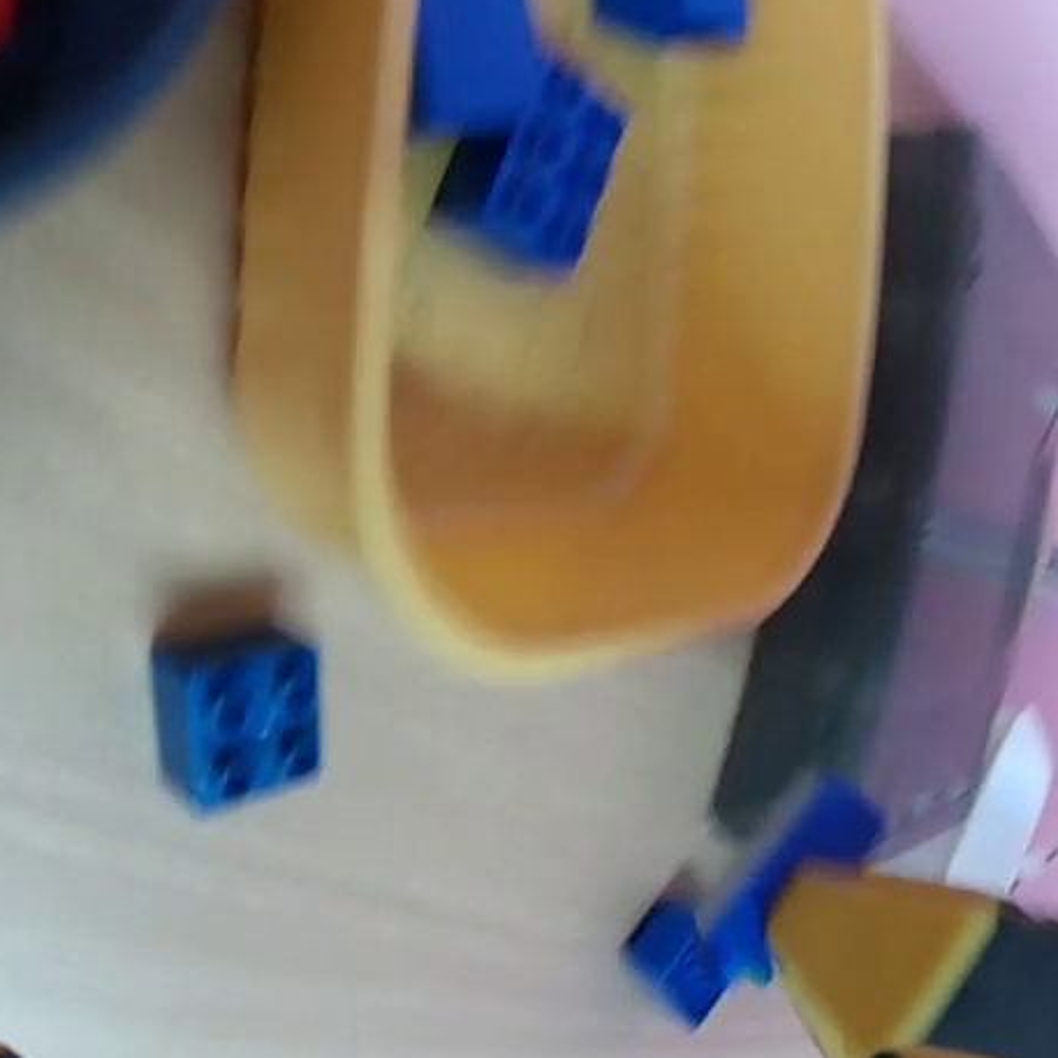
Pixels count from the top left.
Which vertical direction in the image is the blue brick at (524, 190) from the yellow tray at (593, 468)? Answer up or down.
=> Up.
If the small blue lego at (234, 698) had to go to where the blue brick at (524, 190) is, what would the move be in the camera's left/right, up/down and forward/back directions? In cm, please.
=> 6.0 cm to the right, 11.2 cm up, 0.7 cm forward.
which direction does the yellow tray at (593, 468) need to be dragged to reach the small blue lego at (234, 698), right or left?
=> Left.
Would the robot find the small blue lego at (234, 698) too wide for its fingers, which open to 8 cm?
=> No.
